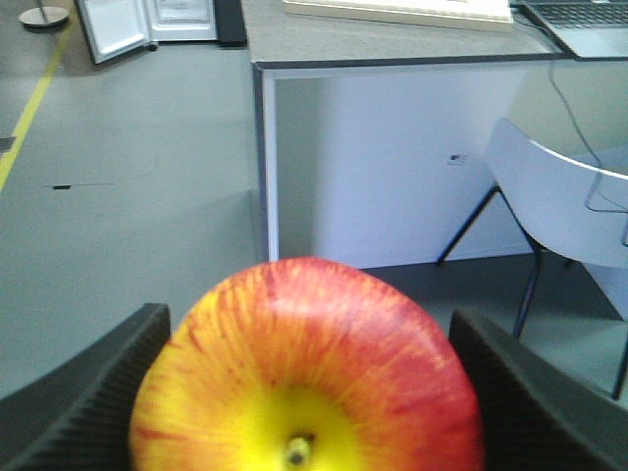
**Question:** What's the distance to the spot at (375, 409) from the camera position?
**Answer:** 0.3 feet

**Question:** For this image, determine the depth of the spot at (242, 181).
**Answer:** 6.6 feet

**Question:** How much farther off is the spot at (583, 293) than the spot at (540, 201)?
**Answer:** 1.9 feet

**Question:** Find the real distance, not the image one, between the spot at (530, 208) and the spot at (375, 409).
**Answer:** 3.8 feet

